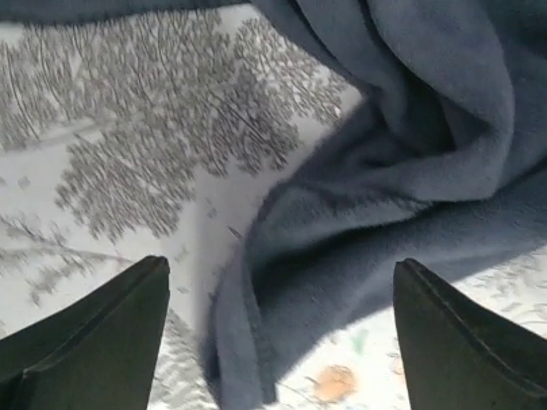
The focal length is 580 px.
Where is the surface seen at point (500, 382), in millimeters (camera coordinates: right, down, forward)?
(29, 23, 75)

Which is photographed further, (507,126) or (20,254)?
(20,254)

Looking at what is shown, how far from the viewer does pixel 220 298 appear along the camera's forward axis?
21.4cm

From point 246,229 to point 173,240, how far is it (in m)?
0.029

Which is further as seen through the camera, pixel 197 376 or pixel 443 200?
pixel 197 376

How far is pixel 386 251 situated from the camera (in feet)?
0.644

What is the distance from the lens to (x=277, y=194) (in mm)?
212

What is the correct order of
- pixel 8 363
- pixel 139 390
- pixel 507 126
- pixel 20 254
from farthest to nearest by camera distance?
pixel 20 254 → pixel 507 126 → pixel 139 390 → pixel 8 363

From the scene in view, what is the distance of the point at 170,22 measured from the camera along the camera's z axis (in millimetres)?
207

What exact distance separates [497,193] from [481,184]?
1.4 cm

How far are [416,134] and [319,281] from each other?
0.204 ft

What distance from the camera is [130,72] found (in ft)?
0.688

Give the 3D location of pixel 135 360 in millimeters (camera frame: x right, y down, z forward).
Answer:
(-28, 32, 120)

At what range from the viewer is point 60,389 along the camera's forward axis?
81 millimetres

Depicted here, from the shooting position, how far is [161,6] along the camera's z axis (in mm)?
203

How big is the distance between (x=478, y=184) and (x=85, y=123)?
13.9cm

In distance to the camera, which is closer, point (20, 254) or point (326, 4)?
point (326, 4)

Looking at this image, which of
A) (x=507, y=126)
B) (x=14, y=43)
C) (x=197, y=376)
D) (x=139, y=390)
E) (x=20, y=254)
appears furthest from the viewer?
(x=197, y=376)

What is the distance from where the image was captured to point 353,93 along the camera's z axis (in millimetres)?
222

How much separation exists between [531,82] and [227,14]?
11.1 centimetres

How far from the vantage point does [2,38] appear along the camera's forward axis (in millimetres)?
201

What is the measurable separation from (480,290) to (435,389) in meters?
0.160

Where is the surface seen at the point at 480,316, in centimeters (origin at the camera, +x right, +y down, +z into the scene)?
(3.6, 1.9, 10.1)
